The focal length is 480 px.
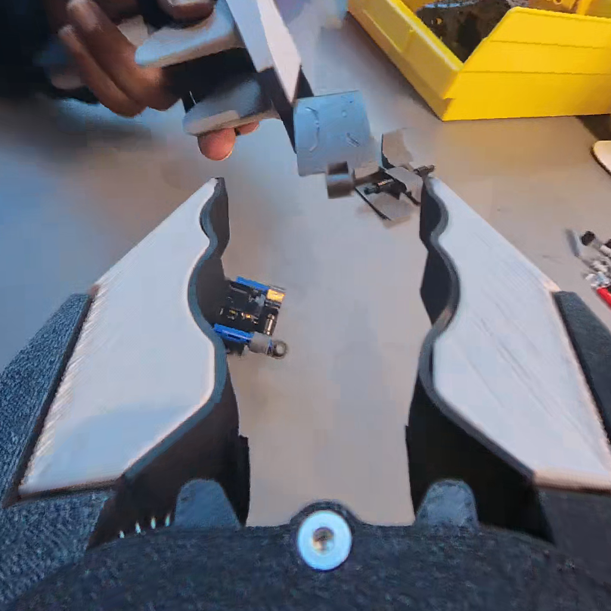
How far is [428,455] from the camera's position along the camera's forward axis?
80 millimetres

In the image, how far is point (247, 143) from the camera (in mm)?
296

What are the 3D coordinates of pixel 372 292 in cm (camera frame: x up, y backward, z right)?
(1.0, -25.5, 3.7)

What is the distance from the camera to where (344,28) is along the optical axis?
42.1 centimetres

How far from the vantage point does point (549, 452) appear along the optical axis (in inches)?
2.64

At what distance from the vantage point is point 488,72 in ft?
1.082

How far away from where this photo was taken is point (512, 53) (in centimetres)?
31.8

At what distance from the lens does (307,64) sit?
367mm

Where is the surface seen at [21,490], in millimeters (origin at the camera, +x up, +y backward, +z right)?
(-22, -67, -35)

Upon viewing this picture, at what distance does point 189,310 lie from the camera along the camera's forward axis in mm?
89

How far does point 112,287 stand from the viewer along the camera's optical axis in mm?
95

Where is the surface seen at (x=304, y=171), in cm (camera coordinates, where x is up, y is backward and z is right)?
(4.3, -14.3, 0.0)
